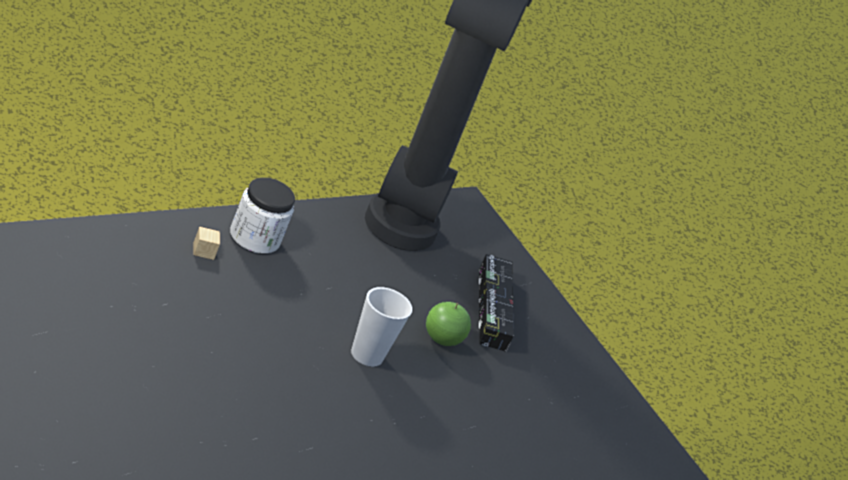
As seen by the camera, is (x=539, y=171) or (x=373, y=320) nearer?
(x=373, y=320)

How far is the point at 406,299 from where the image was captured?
477.6 cm

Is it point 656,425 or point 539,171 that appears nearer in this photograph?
point 656,425

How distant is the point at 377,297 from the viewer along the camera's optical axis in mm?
4783

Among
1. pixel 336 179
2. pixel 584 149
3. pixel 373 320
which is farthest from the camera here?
pixel 584 149

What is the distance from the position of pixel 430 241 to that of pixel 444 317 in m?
0.256

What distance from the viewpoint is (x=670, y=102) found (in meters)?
7.681

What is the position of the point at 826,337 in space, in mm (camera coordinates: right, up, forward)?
(924, -224, 7077)

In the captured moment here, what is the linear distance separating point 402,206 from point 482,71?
33.3 centimetres

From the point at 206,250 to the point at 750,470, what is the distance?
205.2cm

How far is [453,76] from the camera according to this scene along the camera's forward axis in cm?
483.5

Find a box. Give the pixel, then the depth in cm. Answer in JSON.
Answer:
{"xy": [496, 303], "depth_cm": 498.1}

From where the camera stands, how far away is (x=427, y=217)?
16.566 ft

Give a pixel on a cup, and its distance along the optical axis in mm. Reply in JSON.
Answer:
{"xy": [379, 325], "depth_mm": 4737}

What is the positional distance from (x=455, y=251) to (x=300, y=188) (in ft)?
5.717

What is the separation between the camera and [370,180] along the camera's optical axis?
273.57 inches

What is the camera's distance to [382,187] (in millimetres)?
5034

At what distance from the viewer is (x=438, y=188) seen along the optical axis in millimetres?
5020

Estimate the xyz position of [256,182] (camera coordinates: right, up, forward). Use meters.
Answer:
(-0.267, 0.092, 4.907)
